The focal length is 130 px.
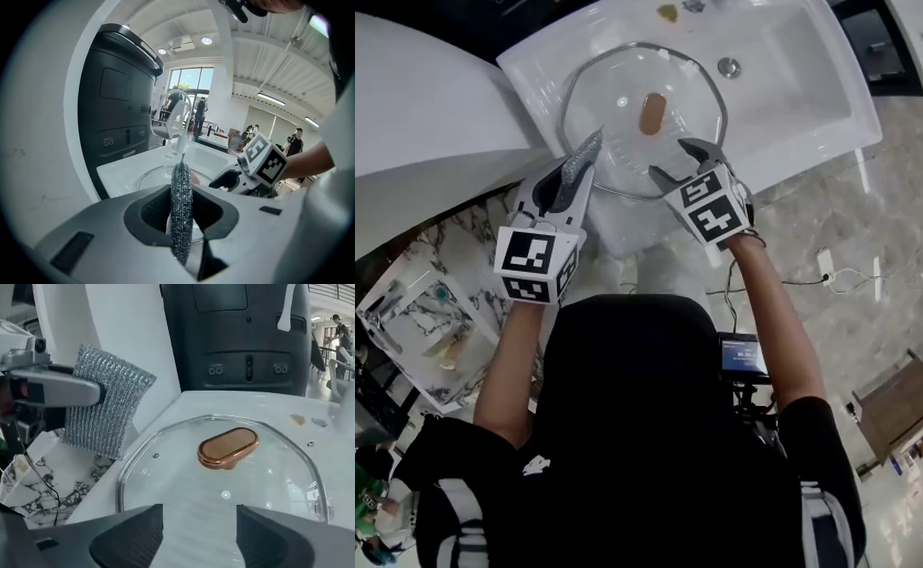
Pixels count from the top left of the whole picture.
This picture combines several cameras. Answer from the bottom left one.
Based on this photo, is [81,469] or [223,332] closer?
[223,332]

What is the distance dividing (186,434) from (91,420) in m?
0.178

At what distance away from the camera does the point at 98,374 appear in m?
0.121

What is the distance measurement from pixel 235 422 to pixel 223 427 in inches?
1.20

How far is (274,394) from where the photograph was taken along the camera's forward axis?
0.275 m

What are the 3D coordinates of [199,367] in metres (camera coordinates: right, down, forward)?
(0.076, -0.213, 0.440)

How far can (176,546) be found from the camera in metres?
0.120

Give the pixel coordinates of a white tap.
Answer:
(354, 403)

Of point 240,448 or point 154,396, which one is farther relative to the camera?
point 154,396

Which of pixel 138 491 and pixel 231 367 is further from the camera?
pixel 231 367

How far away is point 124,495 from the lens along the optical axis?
6.51 inches

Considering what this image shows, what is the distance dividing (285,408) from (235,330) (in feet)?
0.943

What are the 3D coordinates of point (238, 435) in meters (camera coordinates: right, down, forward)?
(0.067, 0.010, 0.131)

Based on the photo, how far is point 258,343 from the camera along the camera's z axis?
0.330m

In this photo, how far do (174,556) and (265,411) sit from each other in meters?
0.326

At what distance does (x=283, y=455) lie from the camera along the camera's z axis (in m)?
0.174

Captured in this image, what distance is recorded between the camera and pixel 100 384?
12.0 centimetres

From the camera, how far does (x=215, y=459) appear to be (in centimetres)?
11.1
